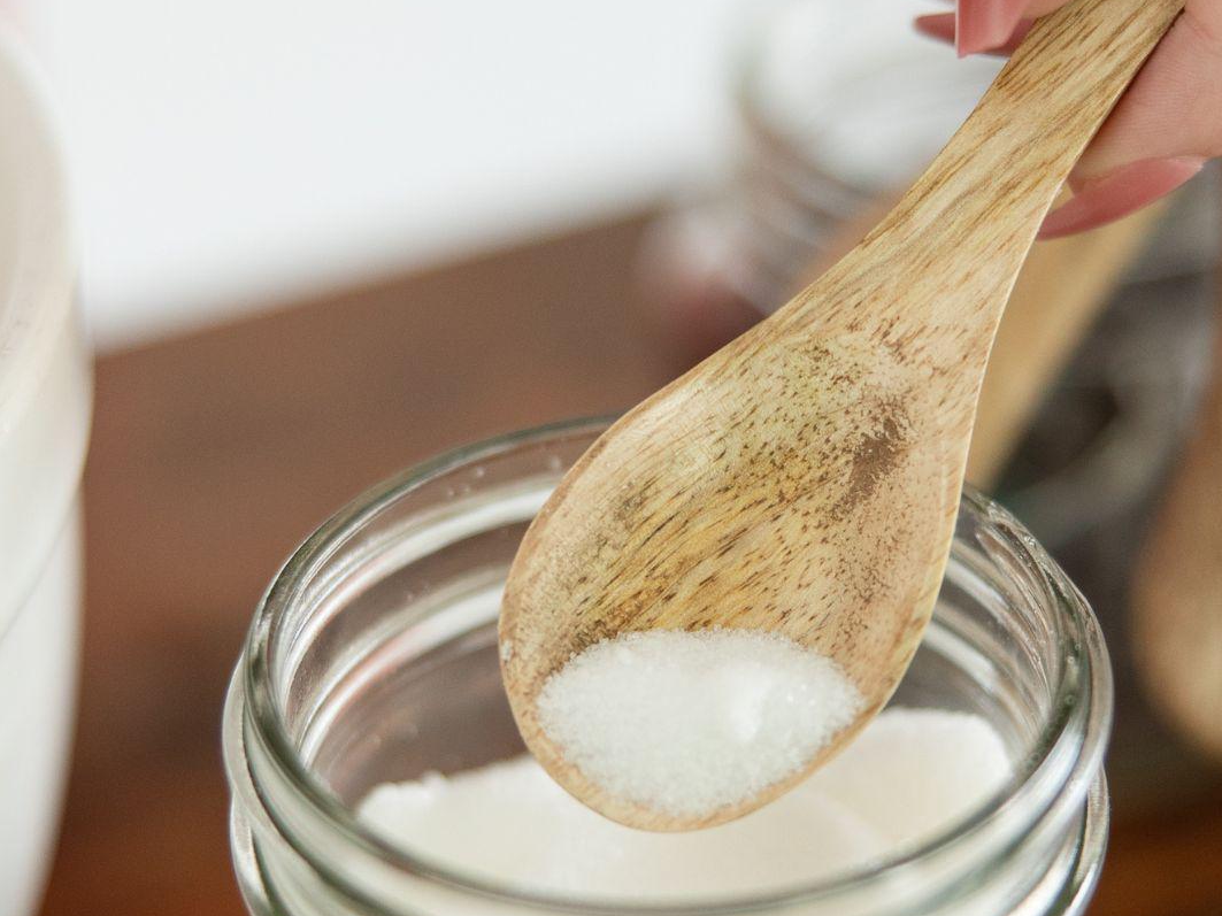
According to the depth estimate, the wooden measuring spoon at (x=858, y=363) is thirty centimetres from the camera.
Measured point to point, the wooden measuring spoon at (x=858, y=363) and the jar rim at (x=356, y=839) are six centimetres apart.
